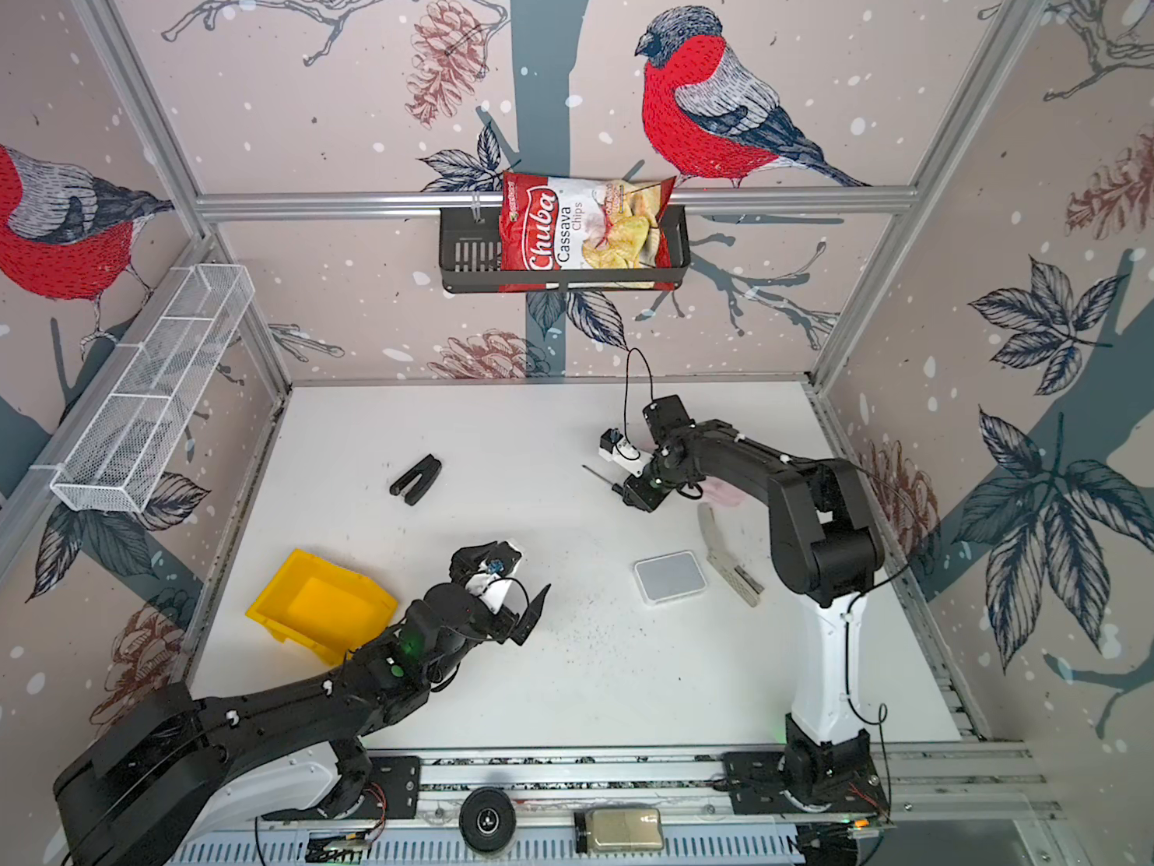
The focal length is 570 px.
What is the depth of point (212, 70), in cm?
81.1
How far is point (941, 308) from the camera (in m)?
0.880
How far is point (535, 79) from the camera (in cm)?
84.1
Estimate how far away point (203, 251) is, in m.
0.957
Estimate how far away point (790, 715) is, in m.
0.683
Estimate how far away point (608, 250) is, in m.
0.897
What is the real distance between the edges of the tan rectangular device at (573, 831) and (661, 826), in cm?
10.7
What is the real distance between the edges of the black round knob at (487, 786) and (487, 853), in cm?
6.6
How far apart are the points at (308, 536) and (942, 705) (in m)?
1.027
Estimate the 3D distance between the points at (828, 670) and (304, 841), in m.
0.669
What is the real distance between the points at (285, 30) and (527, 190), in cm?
39.3
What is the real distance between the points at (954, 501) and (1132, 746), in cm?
35.2
